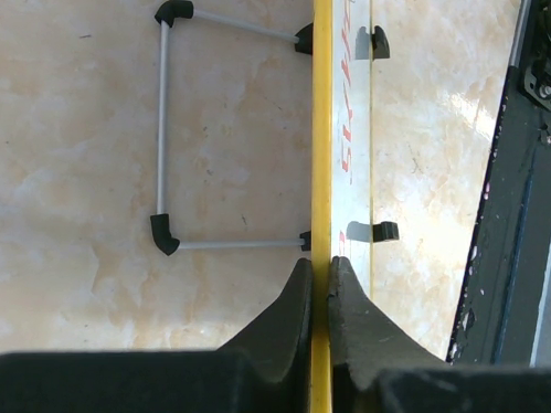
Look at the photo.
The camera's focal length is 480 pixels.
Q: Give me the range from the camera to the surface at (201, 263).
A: 31.1cm
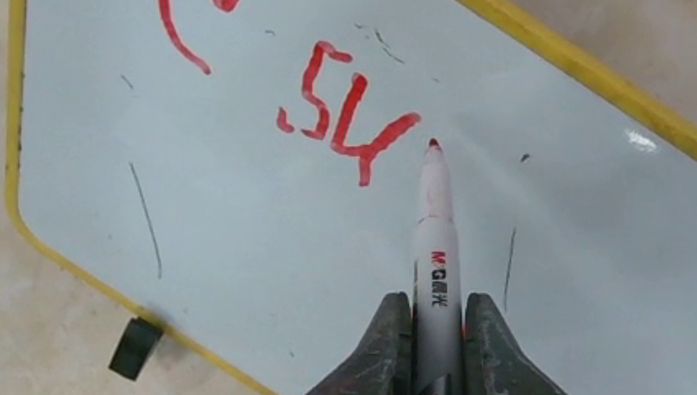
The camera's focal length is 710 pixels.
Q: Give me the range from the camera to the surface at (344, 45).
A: 19.8cm
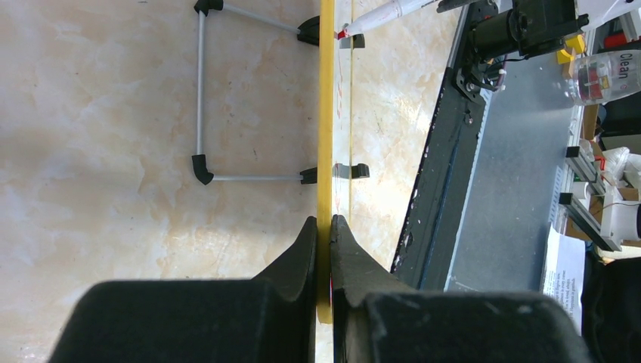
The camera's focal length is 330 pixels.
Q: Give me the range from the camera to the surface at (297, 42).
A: 33.3cm
